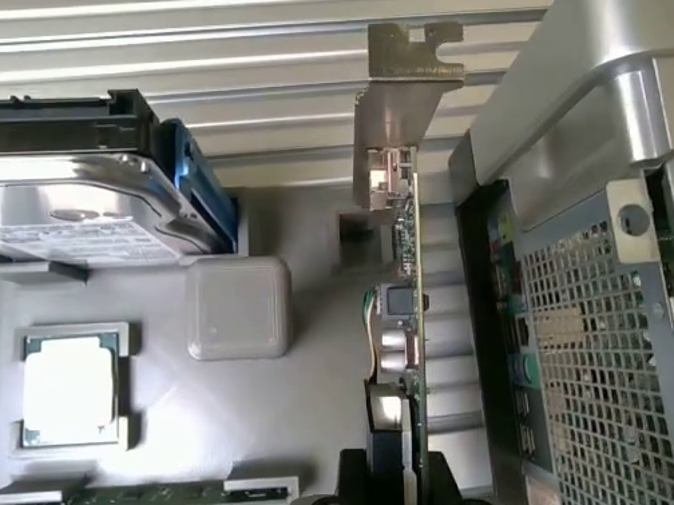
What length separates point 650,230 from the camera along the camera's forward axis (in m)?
0.146

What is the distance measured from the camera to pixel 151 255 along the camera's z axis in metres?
0.255

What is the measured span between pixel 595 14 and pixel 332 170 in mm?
180

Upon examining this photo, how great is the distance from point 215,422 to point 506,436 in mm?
151

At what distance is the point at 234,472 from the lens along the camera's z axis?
266 mm

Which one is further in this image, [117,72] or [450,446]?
[117,72]

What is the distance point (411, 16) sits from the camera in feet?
1.079

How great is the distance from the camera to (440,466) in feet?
0.415

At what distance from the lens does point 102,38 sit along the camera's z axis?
32.5cm

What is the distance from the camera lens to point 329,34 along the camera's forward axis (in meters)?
0.327

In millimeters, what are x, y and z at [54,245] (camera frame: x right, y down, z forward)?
(-118, -3, 221)

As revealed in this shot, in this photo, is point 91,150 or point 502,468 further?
point 502,468

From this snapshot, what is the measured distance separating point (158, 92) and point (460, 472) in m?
0.279

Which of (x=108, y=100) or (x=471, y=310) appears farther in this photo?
(x=471, y=310)

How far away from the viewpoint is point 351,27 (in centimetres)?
32.8

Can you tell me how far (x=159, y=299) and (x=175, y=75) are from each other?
137 mm

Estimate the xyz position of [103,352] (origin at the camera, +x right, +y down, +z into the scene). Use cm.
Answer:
(-11.8, 5.0, 26.6)
